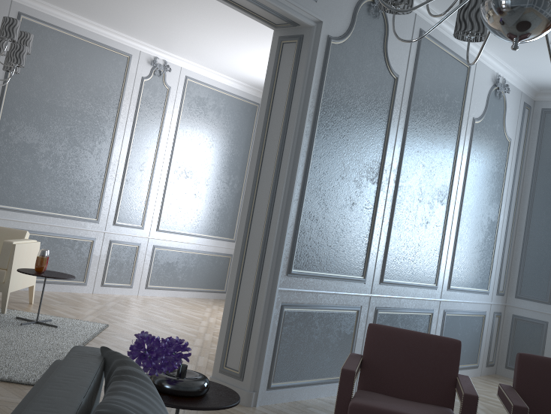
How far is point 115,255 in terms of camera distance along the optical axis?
736 cm

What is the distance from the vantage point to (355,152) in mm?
4248

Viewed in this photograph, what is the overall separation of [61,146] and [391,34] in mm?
3771

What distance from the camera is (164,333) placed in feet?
18.3

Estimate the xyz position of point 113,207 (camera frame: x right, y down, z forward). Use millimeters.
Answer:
(-1739, 5, 7272)

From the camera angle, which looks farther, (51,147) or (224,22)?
(51,147)

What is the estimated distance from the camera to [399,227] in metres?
4.74

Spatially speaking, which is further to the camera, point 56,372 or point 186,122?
point 186,122

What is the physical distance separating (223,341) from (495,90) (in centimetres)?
335

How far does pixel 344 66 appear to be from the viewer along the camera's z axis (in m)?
4.07

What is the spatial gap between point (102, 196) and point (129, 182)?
0.37 metres

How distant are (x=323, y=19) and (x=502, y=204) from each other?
3029 mm

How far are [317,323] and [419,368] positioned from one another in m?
1.10

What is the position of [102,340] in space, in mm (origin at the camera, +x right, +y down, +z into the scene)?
(-1236, 954, 4885)

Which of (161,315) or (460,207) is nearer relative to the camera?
(460,207)

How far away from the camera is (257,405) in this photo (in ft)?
12.4

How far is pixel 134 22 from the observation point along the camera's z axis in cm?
649

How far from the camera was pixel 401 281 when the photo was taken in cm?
483

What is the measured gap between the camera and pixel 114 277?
7.38 metres

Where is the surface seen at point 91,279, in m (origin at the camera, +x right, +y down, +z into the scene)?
(-1.93, 0.76, 7.18)

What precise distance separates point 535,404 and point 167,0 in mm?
4286

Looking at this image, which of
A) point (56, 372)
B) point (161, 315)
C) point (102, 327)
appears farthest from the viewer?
point (161, 315)

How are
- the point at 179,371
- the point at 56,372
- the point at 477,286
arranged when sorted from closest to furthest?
the point at 56,372 < the point at 179,371 < the point at 477,286
